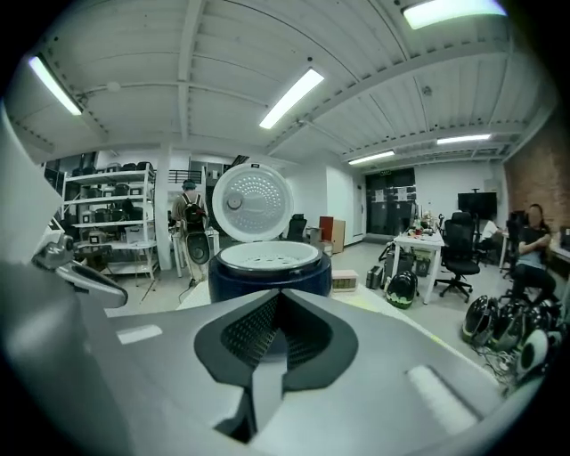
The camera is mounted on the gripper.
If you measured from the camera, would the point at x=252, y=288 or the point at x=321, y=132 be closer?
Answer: The point at x=252, y=288
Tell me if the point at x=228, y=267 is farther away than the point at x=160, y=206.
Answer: No
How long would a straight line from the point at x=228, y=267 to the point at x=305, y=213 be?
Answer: ~3.86 m
